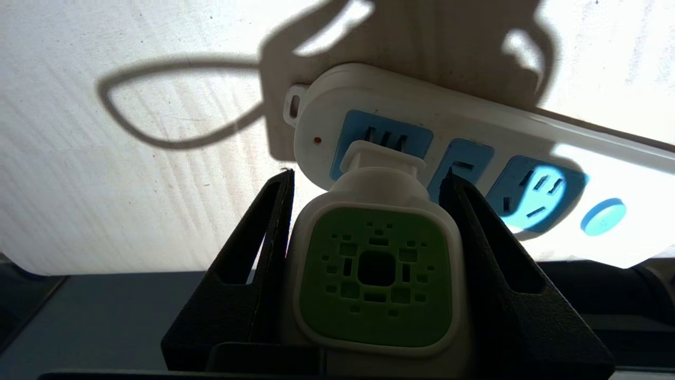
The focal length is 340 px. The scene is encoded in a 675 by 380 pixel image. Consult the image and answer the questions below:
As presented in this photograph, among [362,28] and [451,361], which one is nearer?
[451,361]

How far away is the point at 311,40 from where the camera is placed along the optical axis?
0.481ft

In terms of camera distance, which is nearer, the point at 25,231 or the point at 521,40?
the point at 521,40

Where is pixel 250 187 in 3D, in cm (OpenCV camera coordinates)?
(-5.0, -0.5, 20.1)

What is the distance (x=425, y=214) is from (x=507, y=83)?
0.324 ft

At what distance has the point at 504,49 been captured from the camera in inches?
5.59

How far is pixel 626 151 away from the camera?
0.496ft

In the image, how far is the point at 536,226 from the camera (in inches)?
6.76

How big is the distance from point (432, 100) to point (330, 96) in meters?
0.041

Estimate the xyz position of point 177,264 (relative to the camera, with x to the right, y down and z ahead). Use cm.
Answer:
(-12.0, 5.3, 25.9)

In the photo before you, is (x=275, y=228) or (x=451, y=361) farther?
(x=275, y=228)

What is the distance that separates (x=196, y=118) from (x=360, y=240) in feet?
0.430

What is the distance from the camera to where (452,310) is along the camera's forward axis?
0.076 metres

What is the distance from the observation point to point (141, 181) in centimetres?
20.6

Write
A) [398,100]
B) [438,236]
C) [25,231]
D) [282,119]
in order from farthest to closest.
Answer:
[25,231]
[282,119]
[398,100]
[438,236]

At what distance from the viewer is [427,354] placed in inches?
2.76

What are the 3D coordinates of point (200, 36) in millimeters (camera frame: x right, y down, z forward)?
(-60, -69, 149)

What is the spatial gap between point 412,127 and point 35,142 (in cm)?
20.6

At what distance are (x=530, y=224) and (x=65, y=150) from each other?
0.837ft

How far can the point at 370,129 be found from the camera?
140mm

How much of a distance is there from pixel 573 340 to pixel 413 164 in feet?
0.243

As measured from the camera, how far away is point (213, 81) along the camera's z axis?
162 millimetres

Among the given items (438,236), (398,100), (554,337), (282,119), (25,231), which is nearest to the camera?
(554,337)
